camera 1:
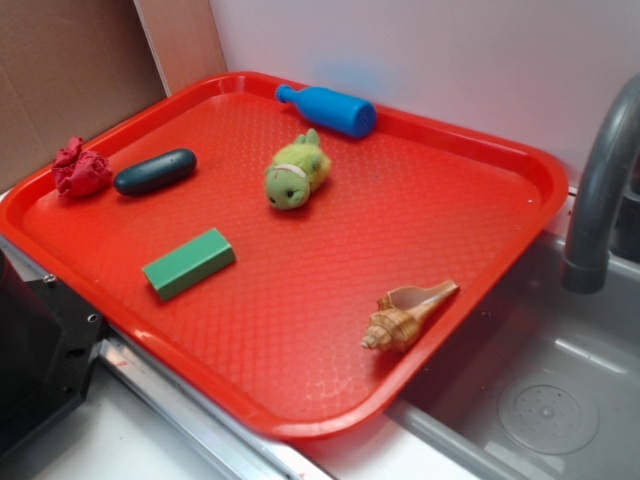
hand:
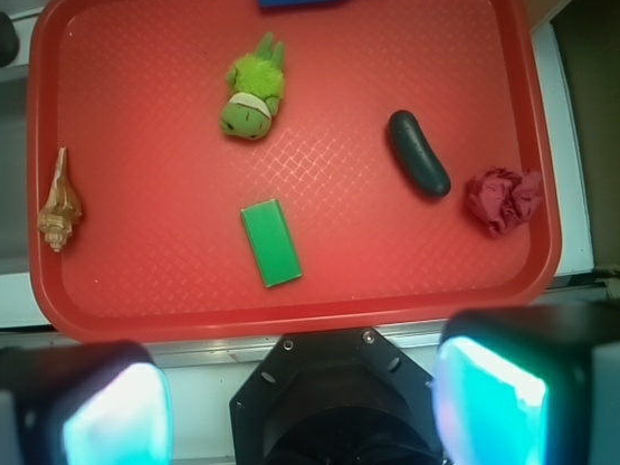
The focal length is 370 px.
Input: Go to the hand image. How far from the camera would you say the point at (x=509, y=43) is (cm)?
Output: 30.9 cm
